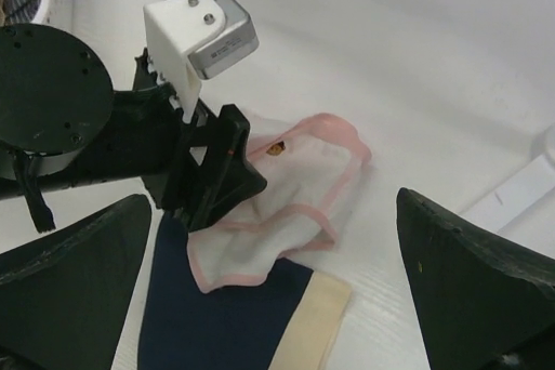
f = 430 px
lateral correction for the white basket at 54,12: left by 241 millimetres
the white basket at 54,12 ahead of fingertips along the gripper's axis: 321 millimetres
